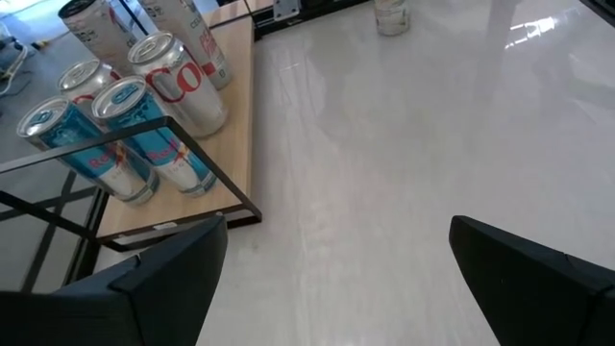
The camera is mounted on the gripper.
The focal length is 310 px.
Which of the silver-and-blue canned beverage seen at (54, 126) or the red-marked can seen at (160, 59) does not have the other one to its right, from the camera's view?
(A) the silver-and-blue canned beverage
(B) the red-marked can
(B)
If only the gripper can be moved, which way, left or right, should it go in the camera image to line up with the silver-and-blue canned beverage seen at (54, 126)?
(A) left
(B) right
(A)
Sideways bump of the red-marked can seen at (160, 59) with the gripper: trailing edge is right or left, camera view?
(A) left
(B) right
(B)
